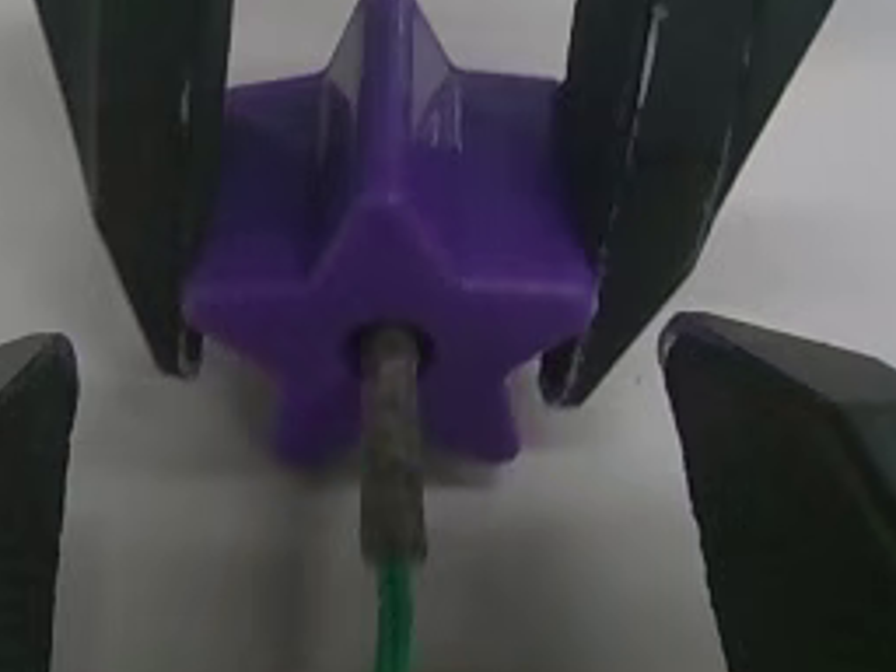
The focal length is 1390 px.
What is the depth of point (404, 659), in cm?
10.6
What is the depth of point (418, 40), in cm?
11.3
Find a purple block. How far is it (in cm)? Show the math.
Location: (393, 180)
Opposite edges: (210, 228), (567, 221)
Span in the image = sqrt((567 - 210)^2 + (228 - 221)^2) = 357 px
True span ≈ 2.8 cm
Distance from the camera = focal length * true span / span in the image = 1390 * 2.8 / 357 = 10.9 cm
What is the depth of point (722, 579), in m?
0.087
